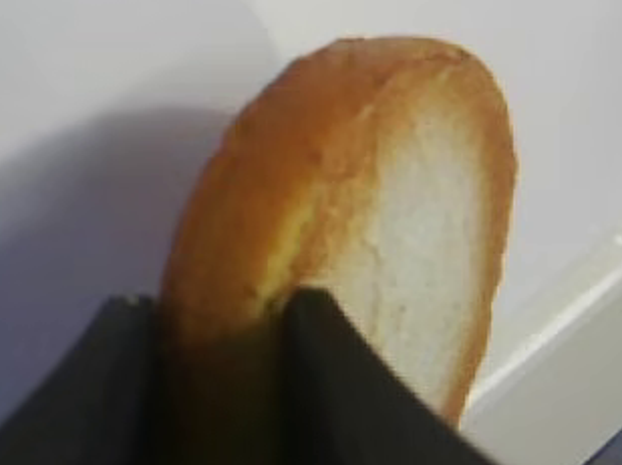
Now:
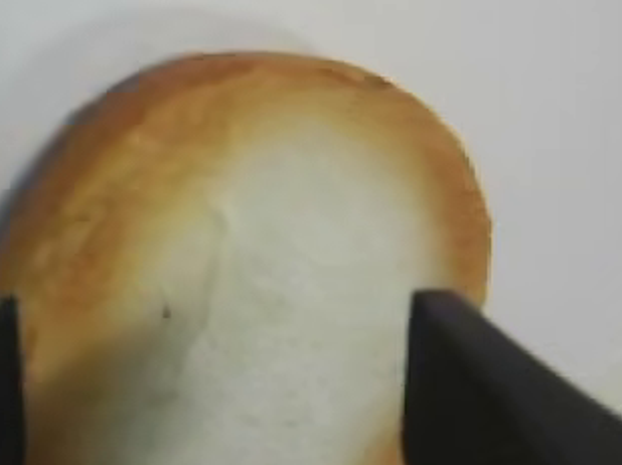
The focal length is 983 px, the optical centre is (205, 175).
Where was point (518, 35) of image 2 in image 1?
out of view
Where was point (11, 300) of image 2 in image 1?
on the gripper
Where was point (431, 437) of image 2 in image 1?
on the gripper
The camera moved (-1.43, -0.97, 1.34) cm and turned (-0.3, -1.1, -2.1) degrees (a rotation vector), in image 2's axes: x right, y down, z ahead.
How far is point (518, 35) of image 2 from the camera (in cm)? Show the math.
Match in image 1: out of view, so can't triangulate
Depth by eye ≈ 19.7 cm
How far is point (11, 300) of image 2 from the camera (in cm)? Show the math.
Match in image 1: it moves with the camera, so can't triangulate
Depth by eye ≈ 11.7 cm
